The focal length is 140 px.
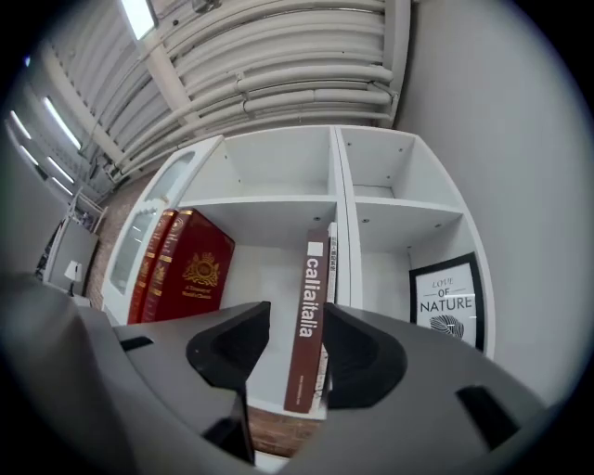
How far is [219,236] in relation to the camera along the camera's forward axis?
0.314 metres

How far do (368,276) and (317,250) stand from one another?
0.971ft

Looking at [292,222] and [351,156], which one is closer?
[292,222]

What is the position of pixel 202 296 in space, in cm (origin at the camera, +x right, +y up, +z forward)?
(-20.8, -13.3, 25.8)

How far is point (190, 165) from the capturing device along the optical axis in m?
0.349

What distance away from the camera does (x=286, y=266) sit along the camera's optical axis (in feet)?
1.418

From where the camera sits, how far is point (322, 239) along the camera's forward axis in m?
0.194

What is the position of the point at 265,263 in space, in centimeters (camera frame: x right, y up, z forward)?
(-10.5, -9.3, 44.5)

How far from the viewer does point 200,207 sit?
11.26 inches

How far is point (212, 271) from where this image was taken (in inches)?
11.39

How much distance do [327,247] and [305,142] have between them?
0.413 metres

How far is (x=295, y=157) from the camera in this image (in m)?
0.486

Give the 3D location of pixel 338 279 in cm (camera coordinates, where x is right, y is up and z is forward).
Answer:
(5.3, -5.9, 17.7)

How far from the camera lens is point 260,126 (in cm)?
91.9

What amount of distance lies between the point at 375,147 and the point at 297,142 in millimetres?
267

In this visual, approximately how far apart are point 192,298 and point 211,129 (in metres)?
1.378

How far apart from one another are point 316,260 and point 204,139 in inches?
57.67

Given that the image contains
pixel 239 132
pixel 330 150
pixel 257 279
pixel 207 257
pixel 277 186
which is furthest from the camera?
pixel 239 132

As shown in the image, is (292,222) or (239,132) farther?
(239,132)

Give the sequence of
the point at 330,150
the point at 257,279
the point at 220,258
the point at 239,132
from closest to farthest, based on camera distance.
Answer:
the point at 220,258, the point at 330,150, the point at 257,279, the point at 239,132

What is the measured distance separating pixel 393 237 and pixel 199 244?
0.452 m

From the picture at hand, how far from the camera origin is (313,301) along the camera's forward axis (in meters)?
0.158

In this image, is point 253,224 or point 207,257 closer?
point 207,257
